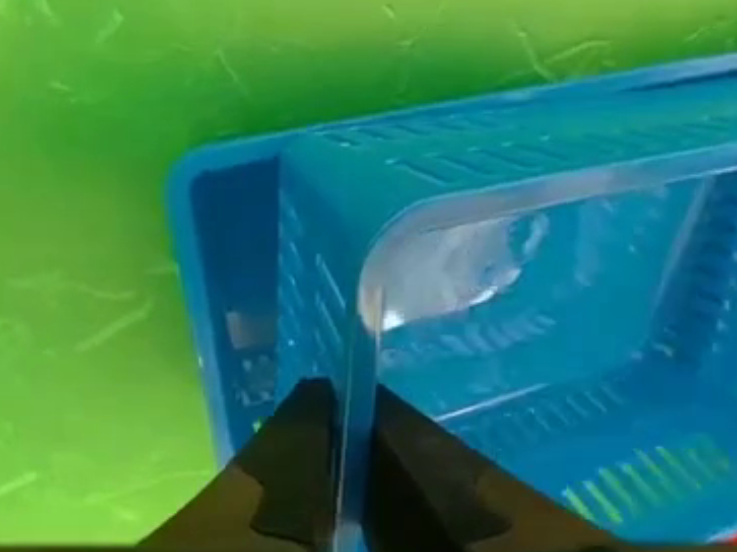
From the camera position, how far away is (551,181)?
9.6 cm

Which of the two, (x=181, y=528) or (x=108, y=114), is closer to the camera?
(x=181, y=528)

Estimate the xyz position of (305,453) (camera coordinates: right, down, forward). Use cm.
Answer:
(-0.8, 2.1, 7.7)

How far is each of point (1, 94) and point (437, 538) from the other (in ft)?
0.479

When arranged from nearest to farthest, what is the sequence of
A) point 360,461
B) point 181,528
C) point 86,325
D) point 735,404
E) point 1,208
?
point 181,528 < point 360,461 < point 1,208 < point 86,325 < point 735,404

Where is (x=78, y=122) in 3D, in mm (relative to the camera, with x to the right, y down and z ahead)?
(-73, -39, 159)

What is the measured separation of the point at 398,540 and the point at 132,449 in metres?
0.152

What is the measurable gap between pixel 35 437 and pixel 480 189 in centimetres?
16.1

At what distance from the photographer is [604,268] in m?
0.206

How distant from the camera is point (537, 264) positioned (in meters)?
0.197

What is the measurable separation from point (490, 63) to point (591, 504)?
0.418ft

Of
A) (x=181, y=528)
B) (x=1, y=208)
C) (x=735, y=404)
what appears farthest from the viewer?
(x=735, y=404)

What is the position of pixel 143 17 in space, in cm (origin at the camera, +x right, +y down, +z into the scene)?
(-5.5, -6.4, 15.7)

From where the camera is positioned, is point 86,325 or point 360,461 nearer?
point 360,461

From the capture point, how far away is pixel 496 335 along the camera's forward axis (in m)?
0.201

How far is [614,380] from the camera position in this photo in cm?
21.3

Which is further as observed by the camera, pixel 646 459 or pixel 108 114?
pixel 646 459

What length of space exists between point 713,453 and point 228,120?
0.162 meters

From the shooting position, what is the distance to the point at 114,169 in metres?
0.168

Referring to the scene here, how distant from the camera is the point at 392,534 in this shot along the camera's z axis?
7.7cm

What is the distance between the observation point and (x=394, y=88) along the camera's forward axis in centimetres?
19.3

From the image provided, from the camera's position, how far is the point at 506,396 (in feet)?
0.669
